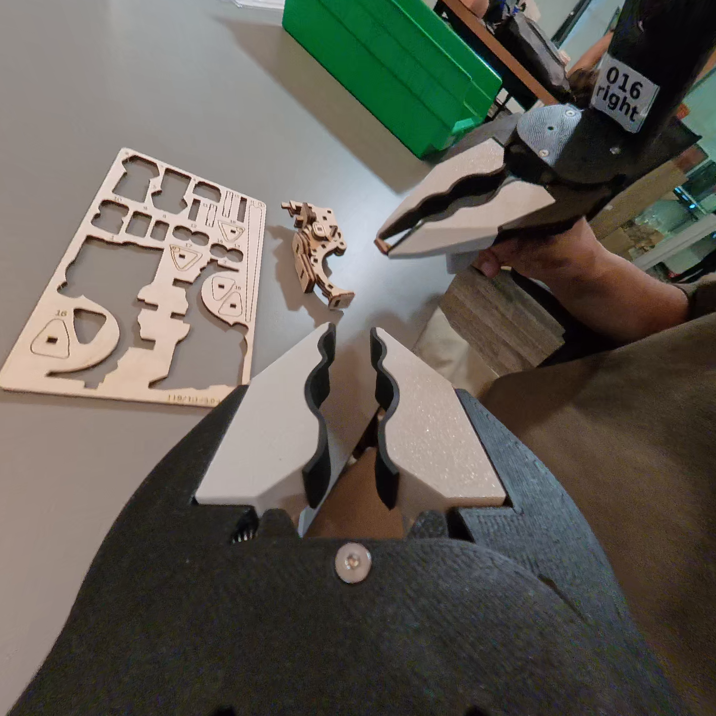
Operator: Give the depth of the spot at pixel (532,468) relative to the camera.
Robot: About 70 mm
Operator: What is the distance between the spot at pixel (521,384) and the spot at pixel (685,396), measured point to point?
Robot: About 118 mm
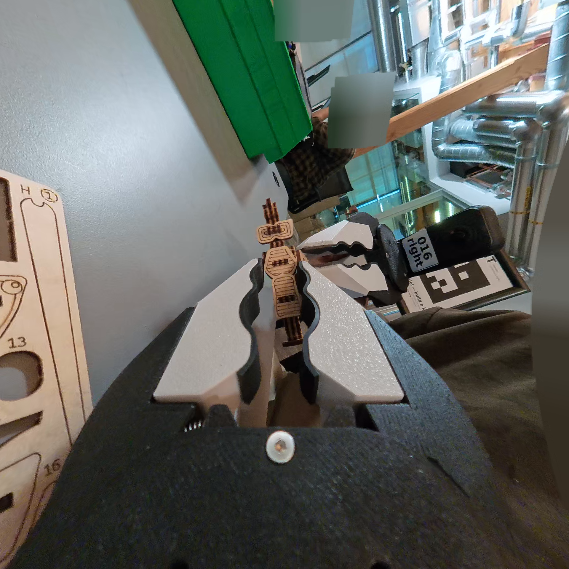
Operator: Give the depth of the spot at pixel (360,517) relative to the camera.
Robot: About 41 mm
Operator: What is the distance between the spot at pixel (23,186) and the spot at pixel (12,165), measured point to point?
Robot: About 9 mm
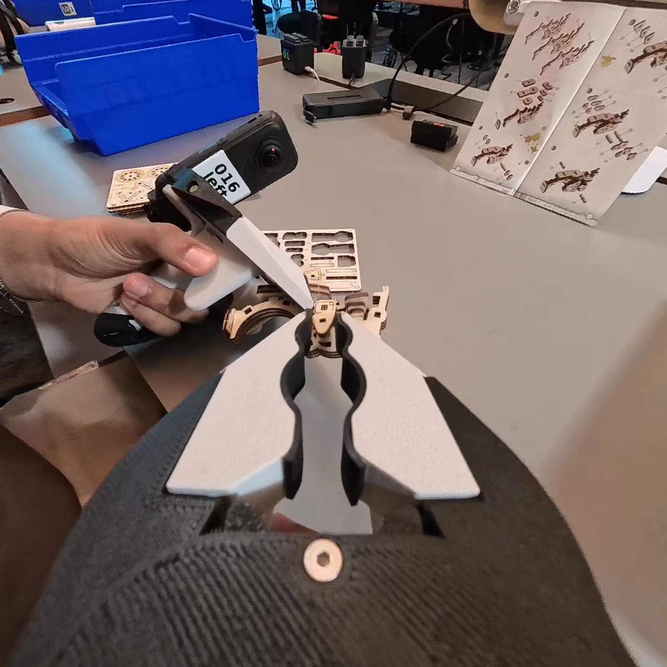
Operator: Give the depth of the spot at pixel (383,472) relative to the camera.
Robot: About 67 mm
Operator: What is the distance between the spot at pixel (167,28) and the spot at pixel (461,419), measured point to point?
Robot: About 798 mm
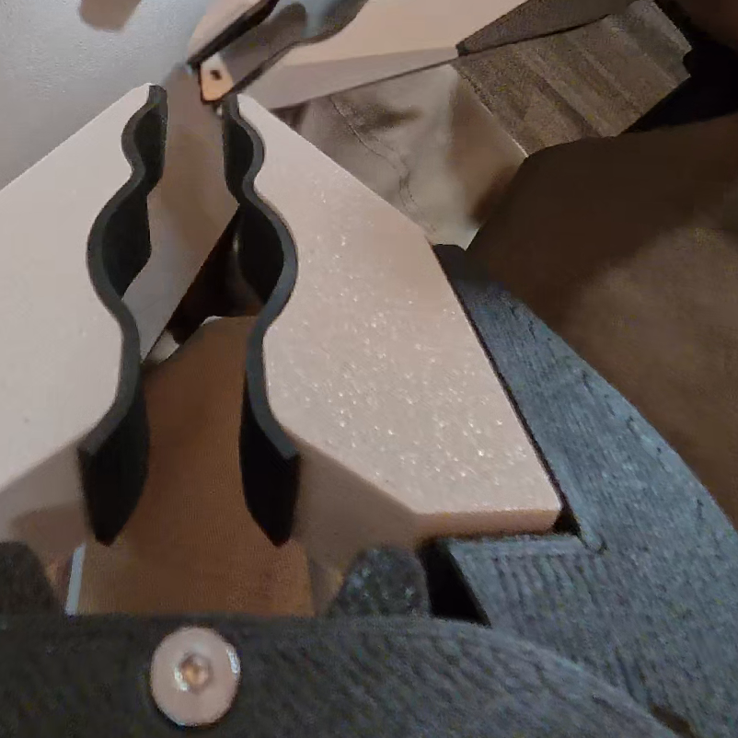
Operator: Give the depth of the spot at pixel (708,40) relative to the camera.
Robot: About 396 mm
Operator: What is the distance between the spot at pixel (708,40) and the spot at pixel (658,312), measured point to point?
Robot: About 203 mm
